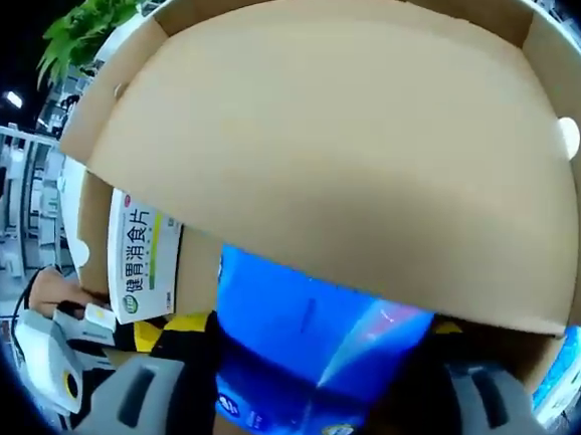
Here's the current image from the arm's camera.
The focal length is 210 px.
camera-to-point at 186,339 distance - 7.4 centimetres.
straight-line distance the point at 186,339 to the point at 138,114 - 11.5 centimetres.
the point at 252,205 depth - 5.2 centimetres.
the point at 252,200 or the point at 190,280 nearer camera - The point at 252,200.
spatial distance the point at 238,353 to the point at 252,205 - 8.3 centimetres.
